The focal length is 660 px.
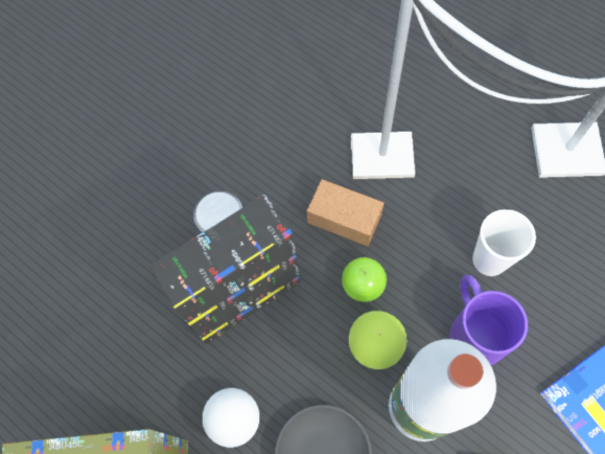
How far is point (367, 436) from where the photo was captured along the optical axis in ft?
2.77

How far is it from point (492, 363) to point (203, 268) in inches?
16.32

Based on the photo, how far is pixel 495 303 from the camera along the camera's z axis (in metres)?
0.88

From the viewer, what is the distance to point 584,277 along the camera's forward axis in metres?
0.94

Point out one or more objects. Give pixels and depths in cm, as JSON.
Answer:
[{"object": "ball", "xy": [230, 417], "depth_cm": 82.0}, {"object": "cup", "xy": [504, 241], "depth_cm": 93.6}, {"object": "box", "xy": [230, 269], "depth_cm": 75.0}]

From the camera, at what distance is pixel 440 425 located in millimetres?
656

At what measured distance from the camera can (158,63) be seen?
1102mm

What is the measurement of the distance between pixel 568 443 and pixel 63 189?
81.3 cm

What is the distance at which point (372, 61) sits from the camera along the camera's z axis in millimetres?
1087

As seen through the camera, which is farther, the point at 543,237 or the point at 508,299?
the point at 543,237

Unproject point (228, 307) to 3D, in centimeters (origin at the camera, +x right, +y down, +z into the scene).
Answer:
(-9.6, 10.3, 84.7)

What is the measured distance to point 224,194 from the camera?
877 mm

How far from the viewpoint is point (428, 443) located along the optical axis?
2.853ft

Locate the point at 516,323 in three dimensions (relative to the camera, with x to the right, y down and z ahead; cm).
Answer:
(27.8, 12.5, 85.7)

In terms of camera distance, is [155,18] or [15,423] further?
[155,18]

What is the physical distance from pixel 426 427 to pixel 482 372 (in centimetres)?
14.6

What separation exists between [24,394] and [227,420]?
30.7 centimetres

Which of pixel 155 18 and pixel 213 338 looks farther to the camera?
pixel 155 18
